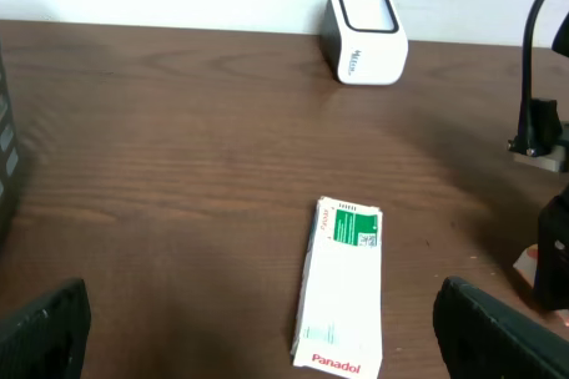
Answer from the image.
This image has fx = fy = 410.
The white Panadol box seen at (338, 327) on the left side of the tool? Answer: no
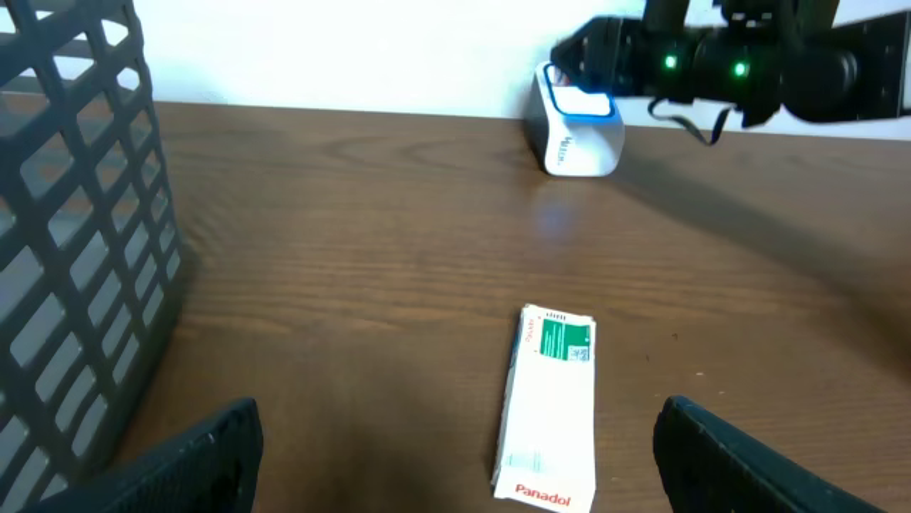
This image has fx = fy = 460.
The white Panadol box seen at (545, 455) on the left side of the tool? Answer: no
